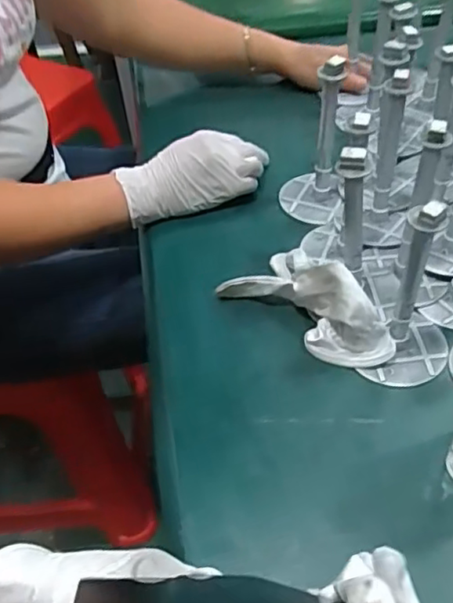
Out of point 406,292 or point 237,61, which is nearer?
point 406,292

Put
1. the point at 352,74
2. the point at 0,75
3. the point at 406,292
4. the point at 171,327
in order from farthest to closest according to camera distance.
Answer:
the point at 352,74
the point at 0,75
the point at 171,327
the point at 406,292

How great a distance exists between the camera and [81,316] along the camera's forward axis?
753 mm

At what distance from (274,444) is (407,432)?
4.42 inches

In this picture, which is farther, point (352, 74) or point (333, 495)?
point (352, 74)

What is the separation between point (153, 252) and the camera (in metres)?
0.670

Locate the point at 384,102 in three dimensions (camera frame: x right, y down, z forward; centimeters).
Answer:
(14.9, -18.4, 58.9)

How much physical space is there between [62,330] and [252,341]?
297 mm

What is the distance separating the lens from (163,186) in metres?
0.694

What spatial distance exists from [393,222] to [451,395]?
0.228m

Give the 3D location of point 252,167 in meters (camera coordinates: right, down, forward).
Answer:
(0.031, -0.148, 0.712)

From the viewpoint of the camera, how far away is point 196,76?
0.977 meters

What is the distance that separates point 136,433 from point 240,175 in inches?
33.86

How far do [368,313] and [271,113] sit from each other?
466 millimetres

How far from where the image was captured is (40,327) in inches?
29.89

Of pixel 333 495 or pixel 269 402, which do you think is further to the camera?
pixel 269 402

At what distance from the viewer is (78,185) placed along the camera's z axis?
66.7cm

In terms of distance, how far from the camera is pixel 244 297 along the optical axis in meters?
0.607

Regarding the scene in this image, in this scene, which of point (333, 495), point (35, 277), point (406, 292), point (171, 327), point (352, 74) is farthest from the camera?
point (352, 74)

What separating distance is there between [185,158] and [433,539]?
476 mm

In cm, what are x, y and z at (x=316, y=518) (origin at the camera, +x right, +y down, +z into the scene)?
(6.7, 16.2, 43.3)

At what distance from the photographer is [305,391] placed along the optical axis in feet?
1.719

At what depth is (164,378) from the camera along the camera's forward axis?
56.6 centimetres
